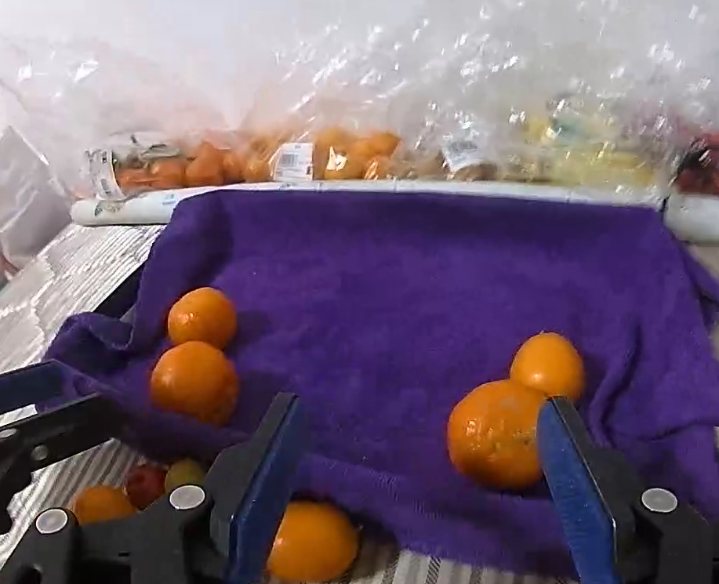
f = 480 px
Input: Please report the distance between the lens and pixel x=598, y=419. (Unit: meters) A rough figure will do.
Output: Approximately 0.18 meters.
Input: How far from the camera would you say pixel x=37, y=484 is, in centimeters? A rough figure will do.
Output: About 22 centimeters from the camera.
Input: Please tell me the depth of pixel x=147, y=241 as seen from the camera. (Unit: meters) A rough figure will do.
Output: That's 0.43 meters.
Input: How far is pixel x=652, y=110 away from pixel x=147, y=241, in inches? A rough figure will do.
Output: Just about 18 inches.
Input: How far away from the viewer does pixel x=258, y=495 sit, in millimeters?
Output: I'd say 81 millimeters.
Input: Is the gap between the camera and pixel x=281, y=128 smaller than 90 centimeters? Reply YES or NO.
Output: YES
